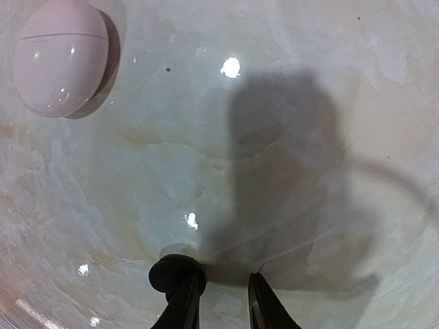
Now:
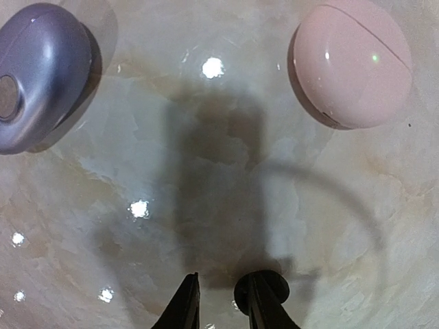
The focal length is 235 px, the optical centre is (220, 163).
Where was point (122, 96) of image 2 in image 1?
out of view
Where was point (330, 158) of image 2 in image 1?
[87, 146]
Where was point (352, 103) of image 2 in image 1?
[41, 100]
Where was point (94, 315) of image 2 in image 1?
[43, 296]
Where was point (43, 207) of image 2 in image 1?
out of view
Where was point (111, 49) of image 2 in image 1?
out of view
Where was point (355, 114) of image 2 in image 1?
[48, 106]
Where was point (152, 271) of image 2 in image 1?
[44, 254]
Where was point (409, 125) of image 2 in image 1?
[170, 68]
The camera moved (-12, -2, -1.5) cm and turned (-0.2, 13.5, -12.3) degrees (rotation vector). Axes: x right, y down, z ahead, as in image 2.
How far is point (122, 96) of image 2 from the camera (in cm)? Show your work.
In image 1: out of view, so can't triangulate
Depth by eye: about 8.2 cm
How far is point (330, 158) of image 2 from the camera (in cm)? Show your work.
In image 1: (87, 146)
Lens distortion: too large to triangulate
Depth by eye: about 9.0 cm
